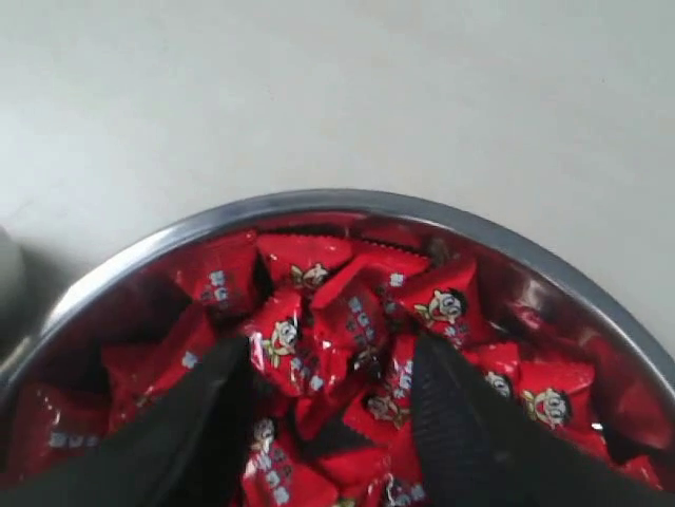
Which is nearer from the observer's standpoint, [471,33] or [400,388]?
[400,388]

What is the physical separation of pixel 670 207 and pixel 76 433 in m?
0.223

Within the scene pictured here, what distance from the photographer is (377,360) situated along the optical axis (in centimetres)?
16.9

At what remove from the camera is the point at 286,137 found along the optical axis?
21.0cm

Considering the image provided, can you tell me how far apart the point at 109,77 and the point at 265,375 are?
0.139m

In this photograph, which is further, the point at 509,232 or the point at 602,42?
the point at 602,42

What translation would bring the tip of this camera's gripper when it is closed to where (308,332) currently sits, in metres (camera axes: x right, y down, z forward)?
(-0.008, 0.001, 0.046)

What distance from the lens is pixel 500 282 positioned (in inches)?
6.61

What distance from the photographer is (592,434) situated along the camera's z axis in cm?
15.8

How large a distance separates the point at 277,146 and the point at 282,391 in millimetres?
95

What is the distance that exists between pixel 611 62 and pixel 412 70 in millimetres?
86

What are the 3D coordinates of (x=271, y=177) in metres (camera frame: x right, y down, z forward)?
(-0.025, -0.021, 0.204)

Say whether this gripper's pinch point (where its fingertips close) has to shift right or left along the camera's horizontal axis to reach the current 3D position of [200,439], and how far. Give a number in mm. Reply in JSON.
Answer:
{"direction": "left", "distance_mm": 19}

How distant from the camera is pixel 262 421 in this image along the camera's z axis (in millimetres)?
159

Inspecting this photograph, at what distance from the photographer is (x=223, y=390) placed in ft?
0.297

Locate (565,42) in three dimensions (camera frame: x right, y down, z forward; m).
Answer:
(0.099, -0.081, 0.227)

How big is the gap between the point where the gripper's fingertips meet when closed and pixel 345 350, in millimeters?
43

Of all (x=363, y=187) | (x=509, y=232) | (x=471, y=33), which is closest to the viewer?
(x=509, y=232)

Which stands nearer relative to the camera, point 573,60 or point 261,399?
point 261,399

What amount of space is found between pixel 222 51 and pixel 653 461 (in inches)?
8.37

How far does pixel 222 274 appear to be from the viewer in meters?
0.162

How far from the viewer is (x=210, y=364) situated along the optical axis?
9.8 centimetres

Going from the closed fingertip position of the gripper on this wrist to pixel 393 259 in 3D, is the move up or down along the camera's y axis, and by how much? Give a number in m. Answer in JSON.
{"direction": "up", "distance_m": 0.022}

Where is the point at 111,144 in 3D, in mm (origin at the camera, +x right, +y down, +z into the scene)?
(-89, -34, 207)

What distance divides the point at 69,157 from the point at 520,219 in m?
0.177

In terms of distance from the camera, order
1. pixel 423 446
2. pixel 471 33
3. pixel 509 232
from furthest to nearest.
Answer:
1. pixel 471 33
2. pixel 509 232
3. pixel 423 446

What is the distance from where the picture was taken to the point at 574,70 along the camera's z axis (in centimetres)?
22.3
